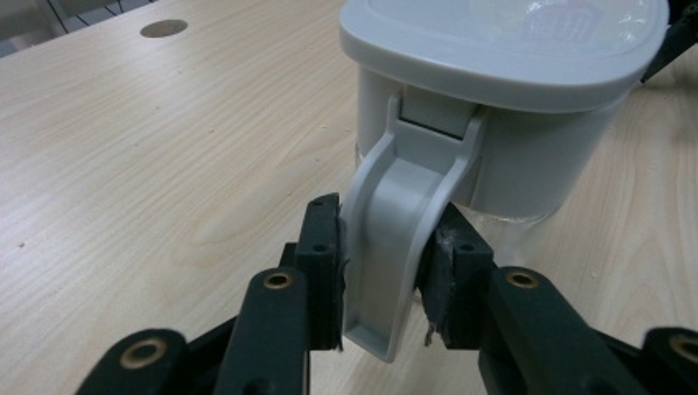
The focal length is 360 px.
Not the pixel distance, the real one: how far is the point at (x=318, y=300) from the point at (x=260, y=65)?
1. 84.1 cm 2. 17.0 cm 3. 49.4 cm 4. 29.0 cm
4.
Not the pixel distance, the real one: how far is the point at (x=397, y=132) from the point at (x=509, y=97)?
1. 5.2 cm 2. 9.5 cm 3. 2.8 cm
3.
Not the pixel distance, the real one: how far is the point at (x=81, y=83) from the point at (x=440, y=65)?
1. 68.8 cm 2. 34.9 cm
2.
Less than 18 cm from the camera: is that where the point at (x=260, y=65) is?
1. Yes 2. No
2.
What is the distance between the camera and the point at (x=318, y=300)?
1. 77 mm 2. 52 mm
1.
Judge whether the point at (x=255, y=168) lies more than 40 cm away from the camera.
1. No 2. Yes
1.
